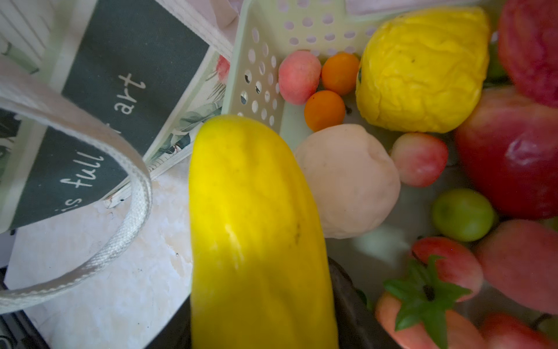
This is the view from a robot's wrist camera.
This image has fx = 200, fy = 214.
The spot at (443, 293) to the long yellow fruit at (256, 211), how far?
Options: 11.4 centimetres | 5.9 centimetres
11.4 centimetres
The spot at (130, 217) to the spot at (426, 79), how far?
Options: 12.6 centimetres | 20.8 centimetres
20.8 centimetres
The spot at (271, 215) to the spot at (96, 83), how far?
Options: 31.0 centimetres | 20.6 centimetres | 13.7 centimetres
13.7 centimetres
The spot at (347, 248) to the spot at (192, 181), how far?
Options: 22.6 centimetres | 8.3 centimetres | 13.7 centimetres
13.7 centimetres
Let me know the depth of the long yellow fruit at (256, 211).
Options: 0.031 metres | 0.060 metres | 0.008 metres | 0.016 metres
0.060 metres
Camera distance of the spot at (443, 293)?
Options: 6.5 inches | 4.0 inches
4.0 inches
